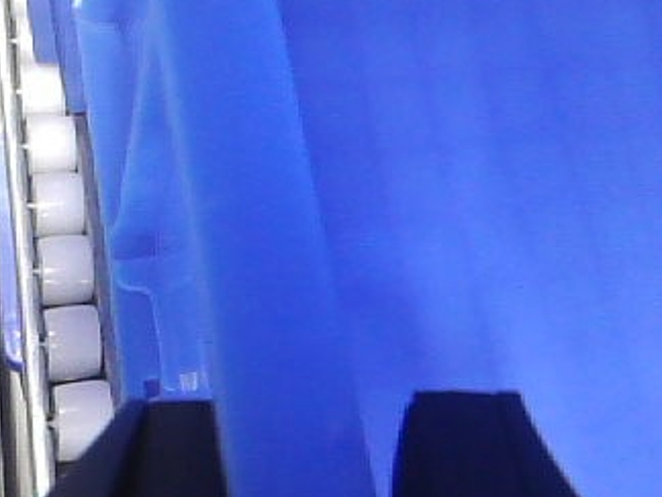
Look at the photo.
- Estimate how far pixel (329, 138) lies from pixel (487, 93) in the physical scene.
- 0.050 meters
- Which of pixel (473, 279) and pixel (456, 422) is at the front, depth-wise?
- Pixel (456, 422)
- Give the pixel coordinates of the blue bin.
- (593, 133)
